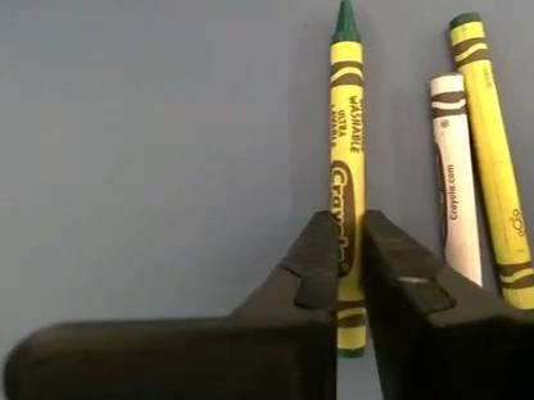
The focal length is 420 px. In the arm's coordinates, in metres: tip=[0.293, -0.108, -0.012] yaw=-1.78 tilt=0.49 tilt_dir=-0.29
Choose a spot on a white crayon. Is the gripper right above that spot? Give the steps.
White crayon: pixel (453, 182)
Where the gripper would land: (347, 239)
Error right in the image ≈ 0.026 m
Error up in the image ≈ 0.015 m
Image right, in the arm's axes = (cos(yaw), sin(yaw)) = (cos(-1.78), sin(-1.78)) = (-0.208, -0.978)
Image up, in the arm's axes = (-sin(yaw), cos(yaw)) = (0.978, -0.208)
Move = error right × image right + error up × image up = 0.026 × (-0.208, -0.978) + 0.015 × (0.978, -0.208) = (0.009, -0.029) m
Target = tip + move = (0.293, -0.108) + (0.009, -0.029) = (0.302, -0.137) m
Length of the move = √(0.009² + (-0.029)²) = 0.030 m
Lined up (within 0.02 m)? 0.030 ≥ 0.02, so no
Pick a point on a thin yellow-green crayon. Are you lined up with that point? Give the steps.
Thin yellow-green crayon: pixel (344, 142)
Where the gripper would land: (347, 239)
Error right in the image ≈ -0.002 m
Error up in the image ≈ 0.024 m
Image right, in the arm's axes = (cos(yaw), sin(yaw)) = (cos(-1.78), sin(-1.78)) = (-0.208, -0.978)
Image up, in the arm's axes = (-sin(yaw), cos(yaw)) = (0.978, -0.208)
Move = error right × image right + error up × image up = -0.002 × (-0.208, -0.978) + 0.024 × (0.978, -0.208) = (0.024, -0.003) m
Target = tip + move = (0.293, -0.108) + (0.024, -0.003) = (0.317, -0.111) m
Length of the move = √(0.024² + (-0.003)²) = 0.024 m
Lined up (within 0.02 m)? 0.024 ≥ 0.02, so no
